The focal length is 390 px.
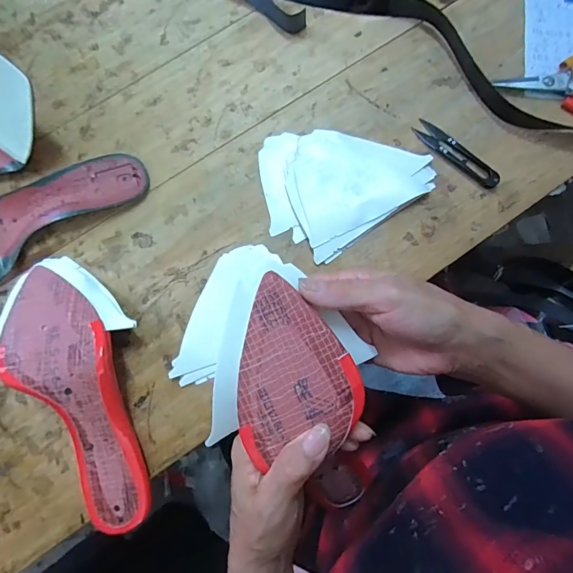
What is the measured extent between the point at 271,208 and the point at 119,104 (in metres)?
0.21

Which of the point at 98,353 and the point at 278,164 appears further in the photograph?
the point at 278,164

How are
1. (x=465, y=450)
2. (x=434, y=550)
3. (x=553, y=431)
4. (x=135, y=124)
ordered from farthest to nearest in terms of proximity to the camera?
(x=135, y=124)
(x=465, y=450)
(x=553, y=431)
(x=434, y=550)

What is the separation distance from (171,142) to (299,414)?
12.47 inches

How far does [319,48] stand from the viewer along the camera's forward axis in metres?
0.43

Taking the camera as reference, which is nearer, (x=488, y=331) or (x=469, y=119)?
(x=488, y=331)

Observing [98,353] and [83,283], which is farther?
[83,283]

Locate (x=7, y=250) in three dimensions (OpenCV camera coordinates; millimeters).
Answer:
(-275, -37, 409)

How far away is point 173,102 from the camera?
0.43m

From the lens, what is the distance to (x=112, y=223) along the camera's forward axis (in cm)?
41.7

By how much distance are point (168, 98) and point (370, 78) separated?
8.87 inches

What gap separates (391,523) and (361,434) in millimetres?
57

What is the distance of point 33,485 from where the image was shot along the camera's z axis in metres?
0.39

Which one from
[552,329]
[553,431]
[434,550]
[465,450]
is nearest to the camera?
[434,550]

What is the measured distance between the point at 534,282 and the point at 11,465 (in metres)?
0.69

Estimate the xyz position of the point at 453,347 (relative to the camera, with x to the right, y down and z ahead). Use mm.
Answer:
(111, 40, 253)

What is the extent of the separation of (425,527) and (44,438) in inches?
13.78

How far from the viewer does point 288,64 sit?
427mm

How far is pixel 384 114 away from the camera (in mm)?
411

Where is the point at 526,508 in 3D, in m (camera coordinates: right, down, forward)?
(0.125, 0.115, 0.199)

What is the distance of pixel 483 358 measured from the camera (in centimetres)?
26.1

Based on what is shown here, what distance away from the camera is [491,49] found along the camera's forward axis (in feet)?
1.37

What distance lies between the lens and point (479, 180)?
0.39m
